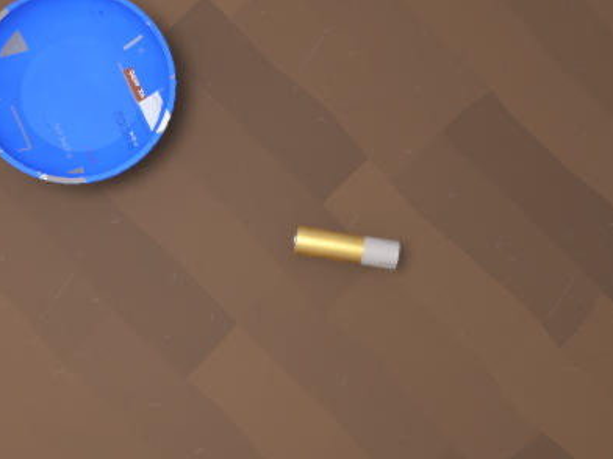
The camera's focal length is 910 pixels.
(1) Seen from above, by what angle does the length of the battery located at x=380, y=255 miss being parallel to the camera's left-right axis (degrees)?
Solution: 9
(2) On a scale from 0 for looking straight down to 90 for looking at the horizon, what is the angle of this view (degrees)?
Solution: 8
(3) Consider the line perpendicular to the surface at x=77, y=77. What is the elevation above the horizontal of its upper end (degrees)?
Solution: 90
